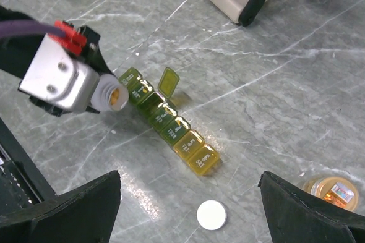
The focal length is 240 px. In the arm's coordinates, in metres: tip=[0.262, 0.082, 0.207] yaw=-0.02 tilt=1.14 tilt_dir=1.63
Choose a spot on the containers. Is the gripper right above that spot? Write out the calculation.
Containers: pixel (166, 119)
Spot straight below the gripper: (222, 196)
Error right in the picture: about -0.075 m
Error up in the picture: about 0.109 m
Picture right, in the arm's axes = (cos(yaw), sin(yaw)) = (cos(-0.02), sin(-0.02)) = (1.000, -0.020)
Picture up, in the arm's axes = (-sin(yaw), cos(yaw)) = (0.020, 1.000)
Move = error right * picture right + error up * picture up = -0.075 * (1.000, -0.020) + 0.109 * (0.020, 1.000) = (-0.073, 0.111) m
Goal = tip + move = (0.262, 0.082) + (-0.073, 0.111) = (0.189, 0.193) m
Length of the move = sqrt((-0.073)^2 + 0.111^2) = 0.133 m
Lined up (within 0.02 m)? 0.133 >= 0.02, so no
